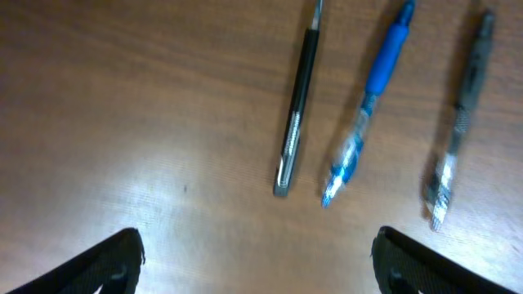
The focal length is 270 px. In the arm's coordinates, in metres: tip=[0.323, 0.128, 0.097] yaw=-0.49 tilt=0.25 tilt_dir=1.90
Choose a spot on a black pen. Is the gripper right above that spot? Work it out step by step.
Black pen: pixel (291, 140)
Spot straight below the gripper: (287, 157)
Gap right in the image ~ 0.002 m
Gap up in the image ~ 0.013 m
Image right, in the arm's axes = (cos(yaw), sin(yaw)) = (cos(-0.49), sin(-0.49)) = (0.882, -0.471)
Image up, in the arm's axes = (-sin(yaw), cos(yaw)) = (0.471, 0.882)
Move = gap right * image right + gap up * image up = 0.002 * (0.882, -0.471) + 0.013 * (0.471, 0.882) = (0.008, 0.011) m
Target = tip + move = (0.323, 0.128) + (0.008, 0.011) = (0.331, 0.139) m
Length of the move = sqrt(0.008**2 + 0.011**2) = 0.014 m
Lined up (within 0.02 m)? 0.014 < 0.02, so yes
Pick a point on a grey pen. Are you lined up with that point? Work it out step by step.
Grey pen: pixel (440, 184)
Spot straight below the gripper: (287, 157)
Gap right in the image ~ 0.104 m
Gap up in the image ~ -0.014 m
Image right, in the arm's axes = (cos(yaw), sin(yaw)) = (cos(-0.49), sin(-0.49)) = (0.882, -0.471)
Image up, in the arm's axes = (-sin(yaw), cos(yaw)) = (0.471, 0.882)
Move = gap right * image right + gap up * image up = 0.104 * (0.882, -0.471) + (-0.014) * (0.471, 0.882) = (0.085, -0.061) m
Target = tip + move = (0.323, 0.128) + (0.085, -0.061) = (0.408, 0.067) m
Length of the move = sqrt(0.085**2 + (-0.061)**2) = 0.105 m
Lined up (within 0.02 m)? 0.105 >= 0.02, so no
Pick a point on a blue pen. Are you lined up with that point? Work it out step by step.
Blue pen: pixel (344, 166)
Spot straight below the gripper: (287, 157)
Gap right in the image ~ 0.040 m
Gap up in the image ~ -0.005 m
Image right, in the arm's axes = (cos(yaw), sin(yaw)) = (cos(-0.49), sin(-0.49)) = (0.882, -0.471)
Image up, in the arm's axes = (-sin(yaw), cos(yaw)) = (0.471, 0.882)
Move = gap right * image right + gap up * image up = 0.040 * (0.882, -0.471) + (-0.005) * (0.471, 0.882) = (0.033, -0.023) m
Target = tip + move = (0.323, 0.128) + (0.033, -0.023) = (0.356, 0.105) m
Length of the move = sqrt(0.033**2 + (-0.023)**2) = 0.040 m
Lined up (within 0.02 m)? 0.040 >= 0.02, so no
